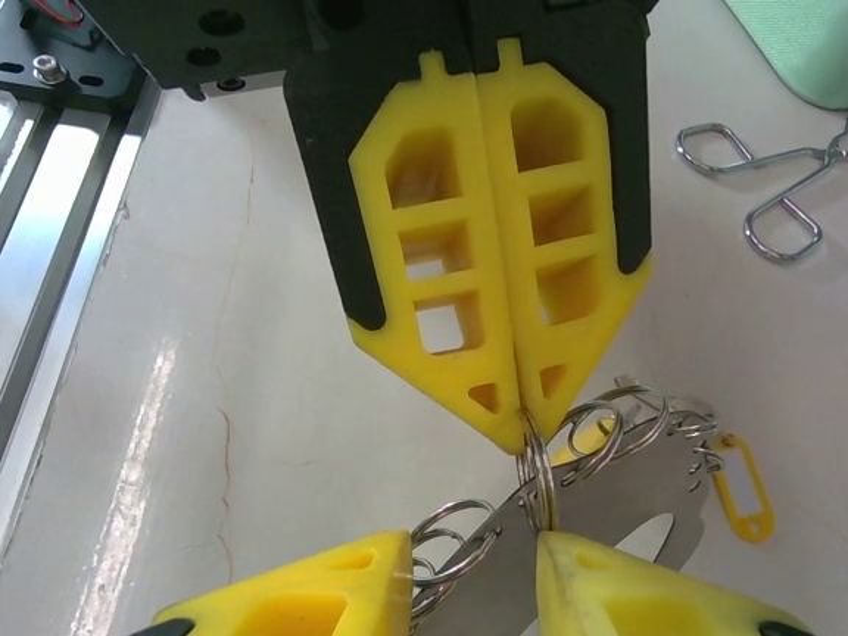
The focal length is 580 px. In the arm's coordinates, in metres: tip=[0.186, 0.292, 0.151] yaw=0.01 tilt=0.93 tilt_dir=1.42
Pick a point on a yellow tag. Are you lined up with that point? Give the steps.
Yellow tag: at (741, 486)
Spot straight below the gripper: (459, 568)
Offset right in the image ≈ 0.152 m
Offset up in the image ≈ 0.048 m
Image right, in the arm's axes = (cos(yaw), sin(yaw)) = (cos(0.01), sin(0.01)) = (1.000, 0.010)
Image up, in the arm's axes = (-sin(yaw), cos(yaw)) = (-0.010, 1.000)
Move = offset right × image right + offset up × image up = 0.152 × (1.000, 0.010) + 0.048 × (-0.010, 1.000) = (0.152, 0.050) m
Target = tip + move = (0.186, 0.292) + (0.152, 0.050) = (0.338, 0.342) m
Length of the move = √(0.152² + 0.050²) = 0.160 m
Lined up (within 0.02 m)? 0.160 ≥ 0.02, so no
